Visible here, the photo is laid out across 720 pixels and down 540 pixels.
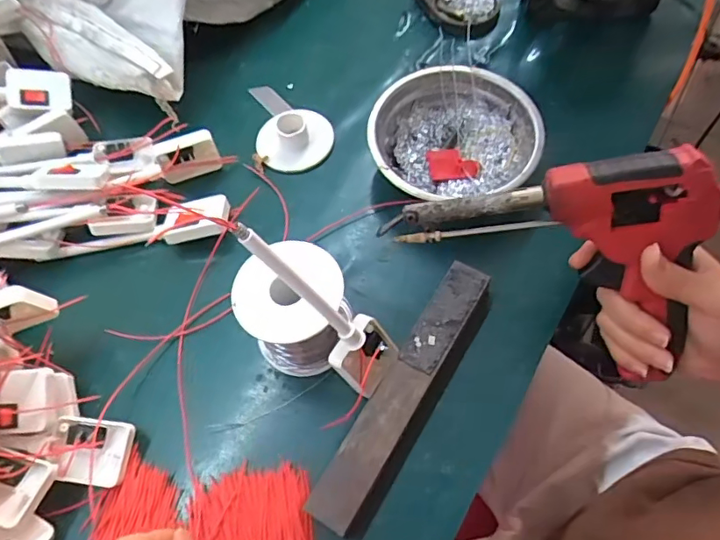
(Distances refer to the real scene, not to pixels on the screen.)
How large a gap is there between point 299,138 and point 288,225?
7.7 cm

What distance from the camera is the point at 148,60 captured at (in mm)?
417

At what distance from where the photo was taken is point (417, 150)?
42.6cm

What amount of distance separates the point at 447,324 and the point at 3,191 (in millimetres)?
346

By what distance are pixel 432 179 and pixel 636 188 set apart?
151 millimetres

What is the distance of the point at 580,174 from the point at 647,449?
12.22 inches

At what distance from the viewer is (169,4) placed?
17.18 inches

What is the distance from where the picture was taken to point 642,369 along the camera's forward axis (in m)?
0.337

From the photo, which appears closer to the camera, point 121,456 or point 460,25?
point 121,456

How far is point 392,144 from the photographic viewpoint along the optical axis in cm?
42.5

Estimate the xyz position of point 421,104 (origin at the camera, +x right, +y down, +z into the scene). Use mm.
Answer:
(50, -135, 430)

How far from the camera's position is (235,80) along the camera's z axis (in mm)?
507

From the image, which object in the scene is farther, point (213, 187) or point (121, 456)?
point (213, 187)

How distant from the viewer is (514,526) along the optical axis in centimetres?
46.9

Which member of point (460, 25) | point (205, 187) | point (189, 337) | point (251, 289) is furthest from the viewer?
point (460, 25)

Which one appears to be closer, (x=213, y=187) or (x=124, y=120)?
(x=213, y=187)

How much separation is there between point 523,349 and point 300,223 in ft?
0.626

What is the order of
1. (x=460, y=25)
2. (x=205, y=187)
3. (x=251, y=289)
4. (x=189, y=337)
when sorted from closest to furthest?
(x=251, y=289) < (x=189, y=337) < (x=205, y=187) < (x=460, y=25)

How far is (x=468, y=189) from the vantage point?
40.3 cm

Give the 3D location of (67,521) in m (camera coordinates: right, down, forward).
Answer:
(-0.179, 0.153, 0.322)

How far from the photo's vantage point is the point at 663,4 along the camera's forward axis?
0.483m

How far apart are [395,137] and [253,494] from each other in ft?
0.925

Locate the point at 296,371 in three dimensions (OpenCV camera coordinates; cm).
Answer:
(-4.2, 6.8, 35.2)
